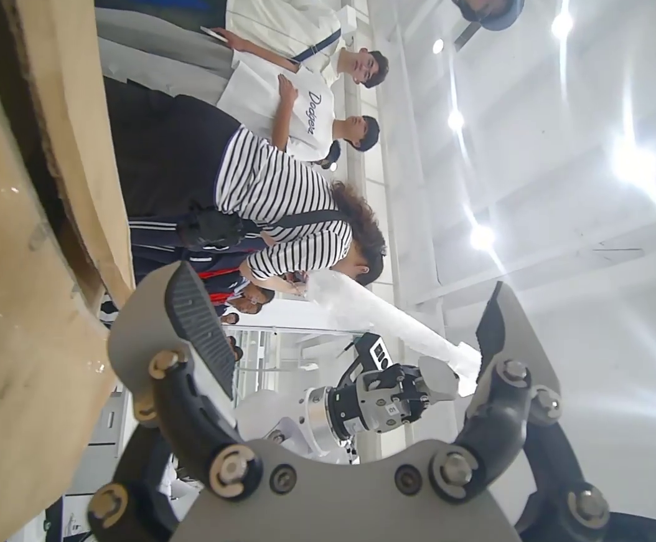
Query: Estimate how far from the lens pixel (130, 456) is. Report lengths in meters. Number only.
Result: 0.08
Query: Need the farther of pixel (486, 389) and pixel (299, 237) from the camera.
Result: pixel (299, 237)
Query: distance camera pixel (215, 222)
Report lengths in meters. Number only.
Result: 0.84
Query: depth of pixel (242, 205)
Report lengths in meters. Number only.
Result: 0.81
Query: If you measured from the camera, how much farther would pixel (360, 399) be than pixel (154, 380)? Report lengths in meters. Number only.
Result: 0.27
